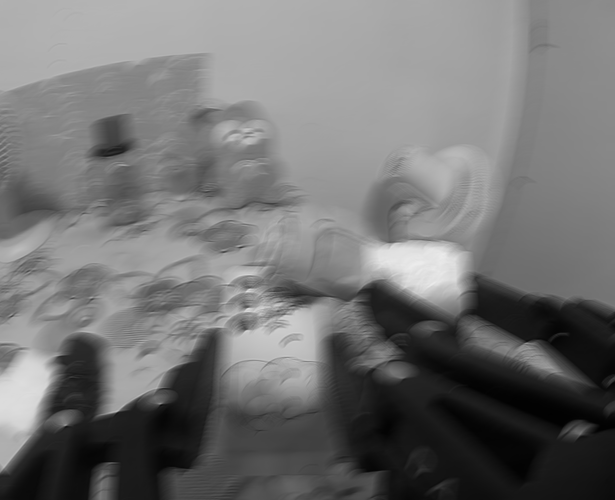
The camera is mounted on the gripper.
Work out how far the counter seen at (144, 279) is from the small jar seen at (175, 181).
Best guess: 243mm.
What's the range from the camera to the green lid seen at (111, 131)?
I'd say 406mm.
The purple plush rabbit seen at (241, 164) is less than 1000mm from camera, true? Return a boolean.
true
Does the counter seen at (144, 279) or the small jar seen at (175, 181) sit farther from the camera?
The small jar lies farther out.
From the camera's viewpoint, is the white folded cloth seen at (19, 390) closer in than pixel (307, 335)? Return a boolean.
false
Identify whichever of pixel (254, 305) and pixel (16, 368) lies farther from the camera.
That would be pixel (16, 368).
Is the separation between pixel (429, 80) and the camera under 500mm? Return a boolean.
false
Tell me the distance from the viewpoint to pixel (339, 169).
I'd estimate 789mm.
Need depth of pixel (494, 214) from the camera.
About 1096mm.
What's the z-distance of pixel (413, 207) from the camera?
Somewhere near 745mm.
